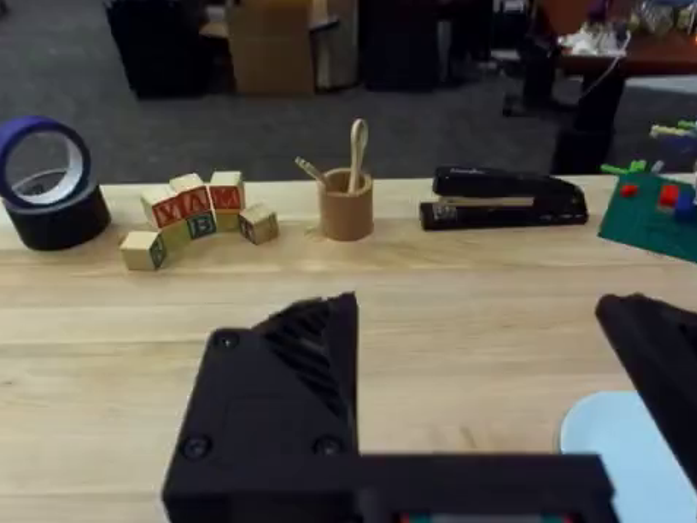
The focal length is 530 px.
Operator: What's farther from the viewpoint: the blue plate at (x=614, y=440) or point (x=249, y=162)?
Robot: point (x=249, y=162)
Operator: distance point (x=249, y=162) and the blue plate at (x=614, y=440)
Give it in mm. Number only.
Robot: 2375
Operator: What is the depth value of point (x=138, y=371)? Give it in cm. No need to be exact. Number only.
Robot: 45
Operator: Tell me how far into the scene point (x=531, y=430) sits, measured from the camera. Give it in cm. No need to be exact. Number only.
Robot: 39
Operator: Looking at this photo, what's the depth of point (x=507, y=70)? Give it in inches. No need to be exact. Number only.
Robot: 134
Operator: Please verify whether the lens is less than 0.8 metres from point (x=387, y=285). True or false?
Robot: True.
